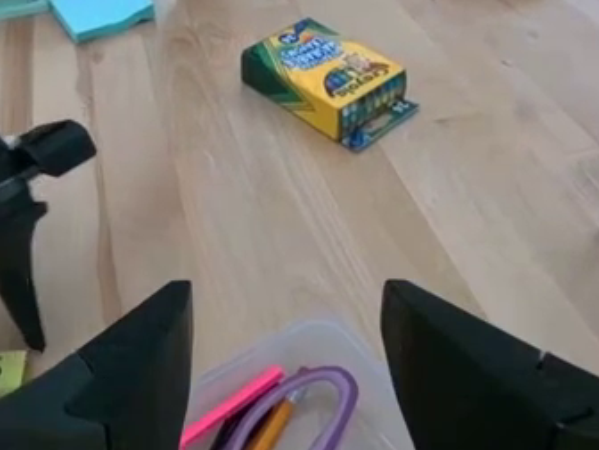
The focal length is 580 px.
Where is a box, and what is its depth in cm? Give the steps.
Pixel: (309, 68)
Edge pixels: (260, 43), (401, 121)
Apparent size = √((401 − 260)² + (121 − 43)²) = 161 px
Actual size ≈ 11.6 cm
Depth = focal length × actual size ÷ apparent size = 580 × 11.6 ÷ 161 = 41.8 cm
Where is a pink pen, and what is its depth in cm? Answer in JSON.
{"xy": [261, 384], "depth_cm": 26.1}
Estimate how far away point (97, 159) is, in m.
0.394
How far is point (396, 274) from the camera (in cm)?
31.9
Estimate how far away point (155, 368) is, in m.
0.075
